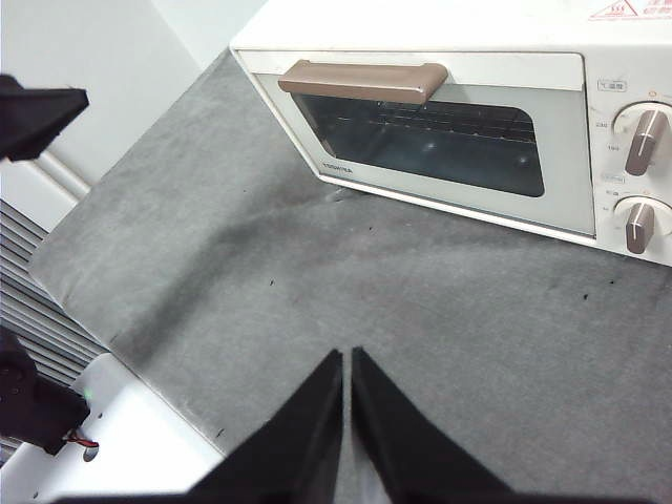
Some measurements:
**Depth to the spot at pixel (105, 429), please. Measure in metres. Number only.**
0.494

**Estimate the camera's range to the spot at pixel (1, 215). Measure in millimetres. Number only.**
1367

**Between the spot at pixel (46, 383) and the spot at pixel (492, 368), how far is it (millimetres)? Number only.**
432

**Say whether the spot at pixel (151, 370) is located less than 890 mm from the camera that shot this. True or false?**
true

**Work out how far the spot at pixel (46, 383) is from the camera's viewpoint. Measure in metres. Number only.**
0.479

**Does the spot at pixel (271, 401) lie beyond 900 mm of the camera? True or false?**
false

